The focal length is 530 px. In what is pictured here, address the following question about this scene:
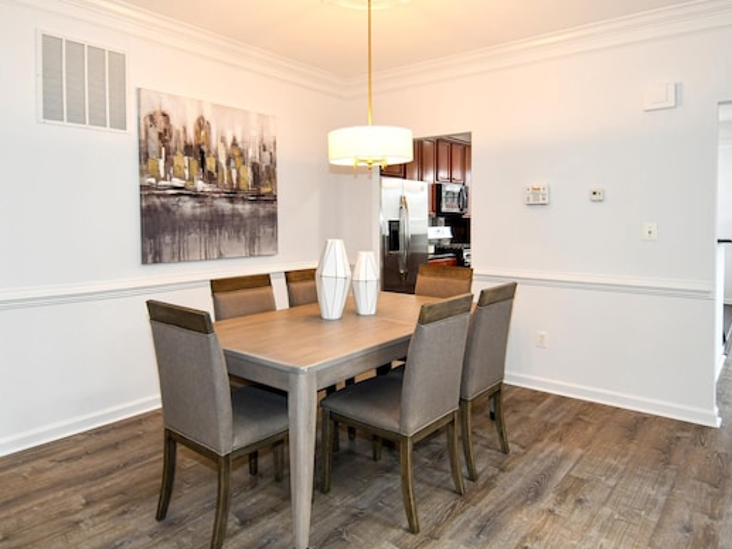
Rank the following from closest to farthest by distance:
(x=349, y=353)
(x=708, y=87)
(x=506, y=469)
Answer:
(x=349, y=353) → (x=506, y=469) → (x=708, y=87)

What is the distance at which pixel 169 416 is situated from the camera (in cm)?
212

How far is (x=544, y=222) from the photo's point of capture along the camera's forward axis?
3.89 m

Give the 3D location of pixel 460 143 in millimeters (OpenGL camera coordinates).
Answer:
(1151, 1599, -6523)

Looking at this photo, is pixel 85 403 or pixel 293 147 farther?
pixel 293 147

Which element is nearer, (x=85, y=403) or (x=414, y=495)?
(x=414, y=495)

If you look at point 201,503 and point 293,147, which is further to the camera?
point 293,147

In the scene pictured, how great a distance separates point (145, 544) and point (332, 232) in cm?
319

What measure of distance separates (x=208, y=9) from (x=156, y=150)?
0.92 metres

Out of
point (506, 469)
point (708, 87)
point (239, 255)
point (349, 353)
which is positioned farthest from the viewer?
point (239, 255)

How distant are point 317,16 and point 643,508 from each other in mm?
3140

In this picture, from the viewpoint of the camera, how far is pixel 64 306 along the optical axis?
2984 millimetres

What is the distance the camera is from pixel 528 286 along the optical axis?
398 cm

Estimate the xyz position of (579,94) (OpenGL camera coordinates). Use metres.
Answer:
(1.45, 1.23, -3.67)

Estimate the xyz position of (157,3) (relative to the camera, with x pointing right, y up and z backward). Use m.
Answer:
(-1.23, 1.60, -3.06)

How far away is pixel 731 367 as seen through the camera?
179 inches

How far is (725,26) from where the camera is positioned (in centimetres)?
318

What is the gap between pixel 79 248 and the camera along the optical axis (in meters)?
3.04

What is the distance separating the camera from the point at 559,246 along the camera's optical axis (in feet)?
12.6

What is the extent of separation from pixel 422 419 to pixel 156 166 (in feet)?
7.64

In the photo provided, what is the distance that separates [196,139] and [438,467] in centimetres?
257

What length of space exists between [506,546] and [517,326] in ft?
7.15

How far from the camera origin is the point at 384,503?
2.41 m
